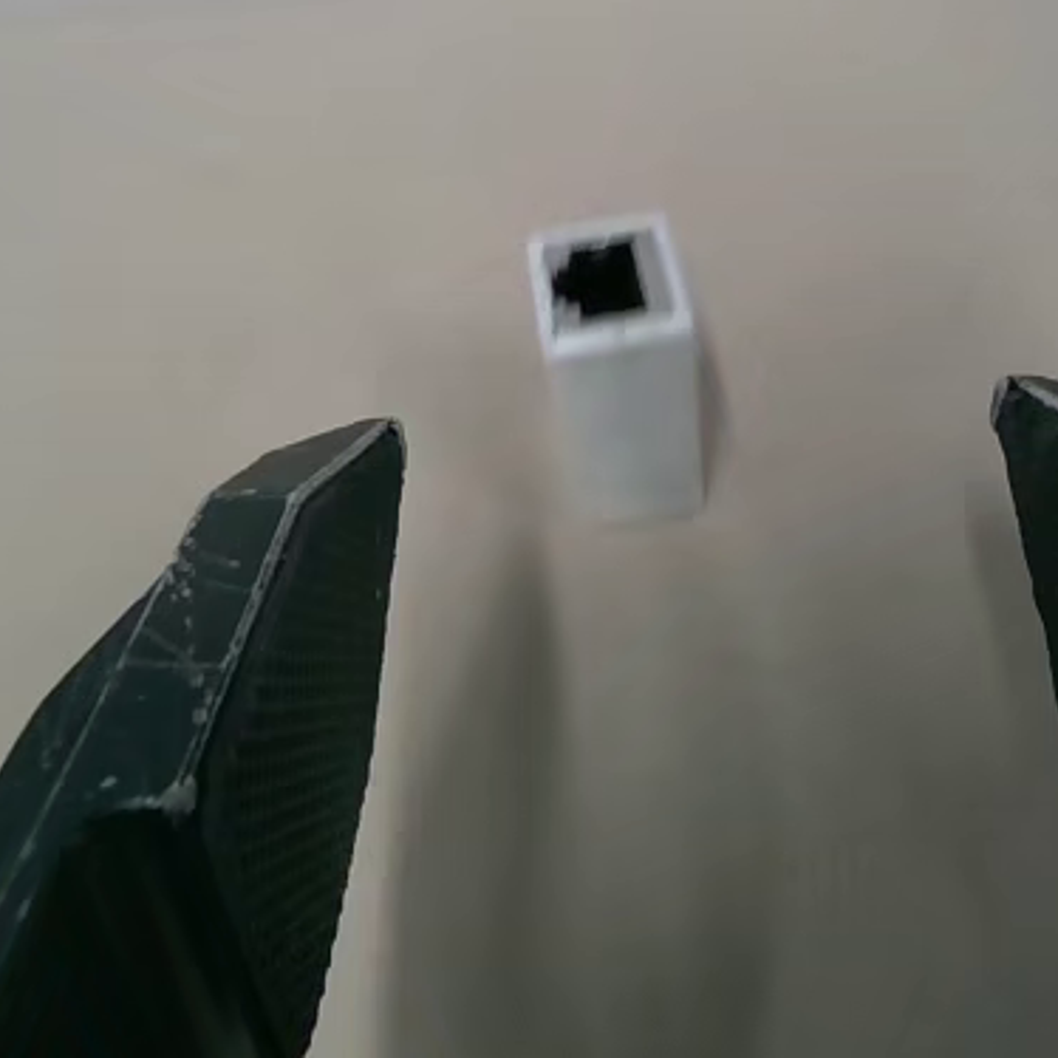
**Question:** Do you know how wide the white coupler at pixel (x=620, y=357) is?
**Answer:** 1.5cm.

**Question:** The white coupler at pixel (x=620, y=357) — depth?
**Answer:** 10.7cm.

